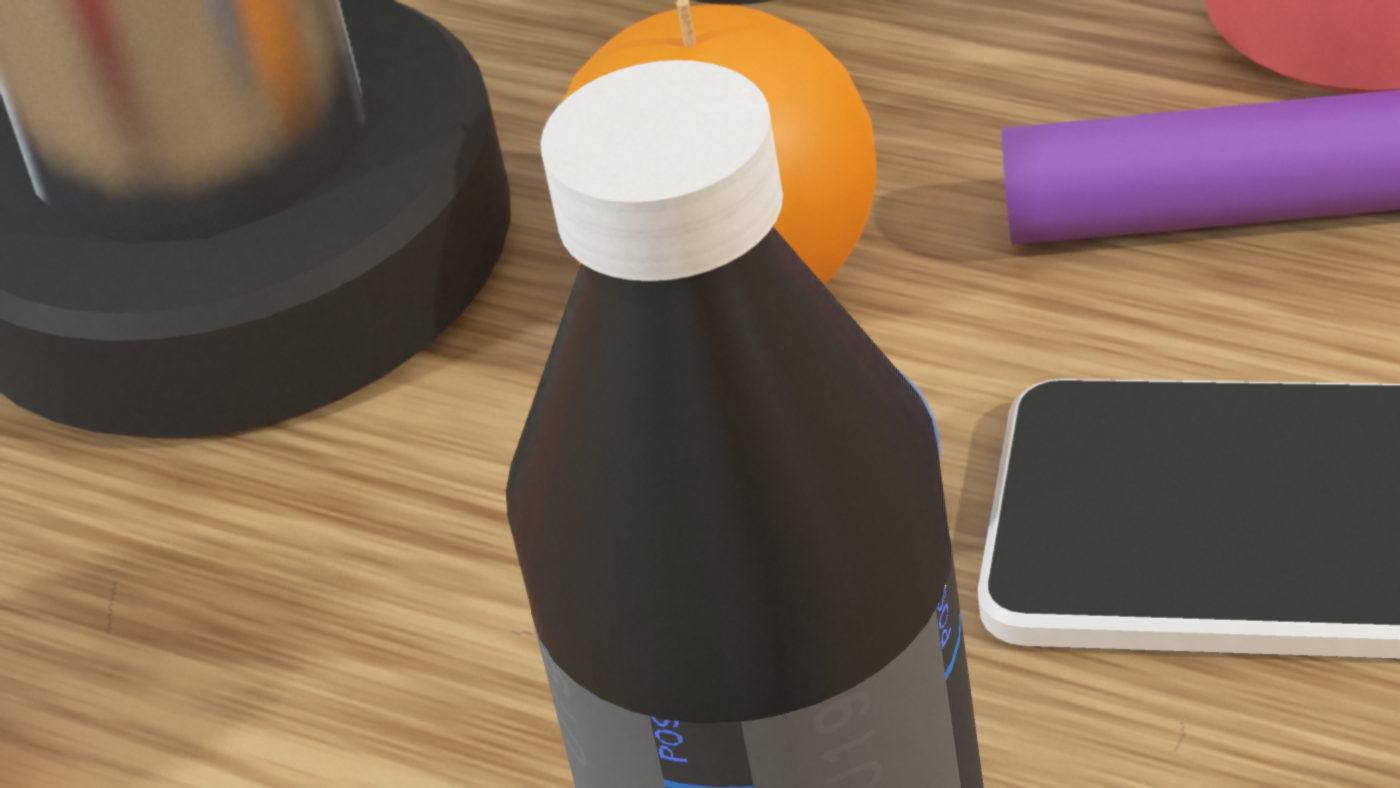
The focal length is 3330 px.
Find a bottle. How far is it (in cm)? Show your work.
Pixel: (726, 477)
Edges: (510, 465), (927, 410)
Span in pixels = √((927 - 510)² + (465 - 410)²) = 421 px
Real span ≈ 5.9 cm
Distance from the camera = focal length · real span / span in pixels = 3330 · 5.9 / 421 = 46.7 cm
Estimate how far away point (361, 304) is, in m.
0.695
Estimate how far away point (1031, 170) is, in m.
0.698
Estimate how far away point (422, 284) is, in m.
0.705
